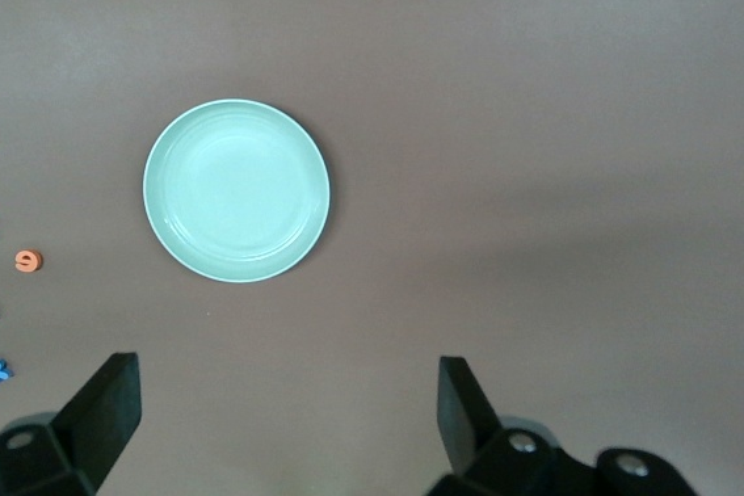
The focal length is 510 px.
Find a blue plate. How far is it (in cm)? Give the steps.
Pixel: (235, 177)
Edges: (143, 190), (328, 190)
Size in pixels = 328 - 143 = 185 px
True size ~ 19.7 cm
Distance from the camera = focal length * true size / size in pixels = 510 * 19.7 / 185 = 54.3 cm
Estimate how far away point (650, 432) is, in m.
0.612
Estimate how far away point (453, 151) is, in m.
0.556
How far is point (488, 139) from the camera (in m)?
0.553
